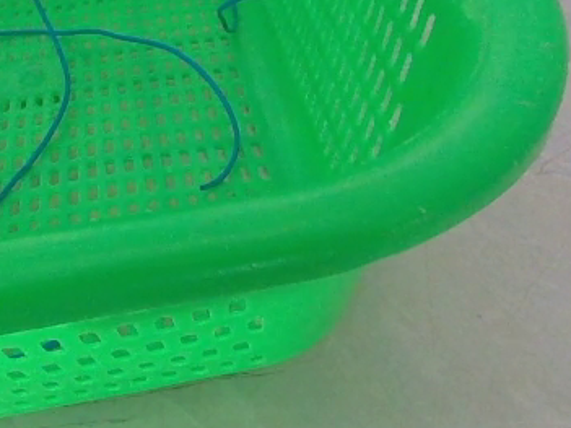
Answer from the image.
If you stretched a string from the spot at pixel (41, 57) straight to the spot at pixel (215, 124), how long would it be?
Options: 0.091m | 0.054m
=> 0.091m
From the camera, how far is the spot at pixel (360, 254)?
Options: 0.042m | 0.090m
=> 0.090m
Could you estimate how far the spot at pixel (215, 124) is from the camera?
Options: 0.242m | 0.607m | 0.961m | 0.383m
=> 0.242m
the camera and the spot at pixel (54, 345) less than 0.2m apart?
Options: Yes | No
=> Yes
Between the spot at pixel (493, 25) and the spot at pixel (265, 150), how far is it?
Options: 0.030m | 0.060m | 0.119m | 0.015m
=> 0.119m
